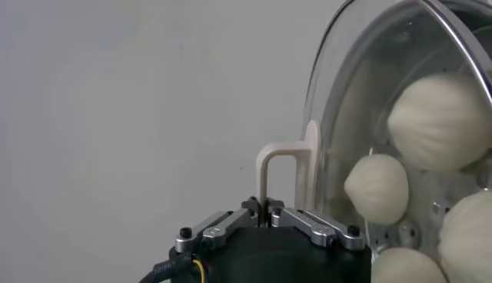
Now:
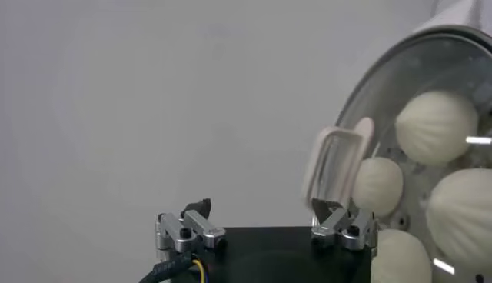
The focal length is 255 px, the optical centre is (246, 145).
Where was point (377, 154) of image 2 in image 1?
[373, 152]
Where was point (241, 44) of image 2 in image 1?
[204, 38]
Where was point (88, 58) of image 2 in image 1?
[42, 90]
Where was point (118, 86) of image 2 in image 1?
[83, 114]
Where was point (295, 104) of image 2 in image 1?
[278, 93]
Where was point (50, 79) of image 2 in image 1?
[9, 121]
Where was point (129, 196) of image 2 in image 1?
[123, 226]
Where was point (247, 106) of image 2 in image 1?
[225, 106]
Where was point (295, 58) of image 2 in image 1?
[268, 40]
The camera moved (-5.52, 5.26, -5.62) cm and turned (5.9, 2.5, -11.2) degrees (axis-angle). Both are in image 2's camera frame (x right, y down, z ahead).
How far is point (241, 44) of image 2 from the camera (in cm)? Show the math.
In image 1: (204, 38)
Lens distortion: small
With the camera's turn undone = (204, 38) rotated by (-5.9, -2.5, 11.2) degrees = (213, 60)
Shift in x = 213 - 241 = -28 px
Pixels from centre = 213 - 246 = -33 px
Depth = (focal length · move right - pixels from centre · move ahead) / shift = (255 · (-5.52) - (-33) · (-5.62)) / (-28) = (-1407.6 - 185.46) / (-28) = -1593.06 / (-28) = 56.9 cm
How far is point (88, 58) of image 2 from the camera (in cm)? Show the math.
In image 1: (42, 90)
Lens distortion: small
With the camera's turn undone = (42, 90) rotated by (-5.9, -2.5, 11.2) degrees = (41, 76)
Shift in x = 41 - 88 = -47 px
Pixels from centre = 41 - 246 = -205 px
Depth = (focal length · move right - pixels from centre · move ahead) / shift = (255 · (-5.52) - (-205) · (-5.62)) / (-47) = (-1407.6 - 1152.1) / (-47) = -2559.7 / (-47) = 54.5 cm
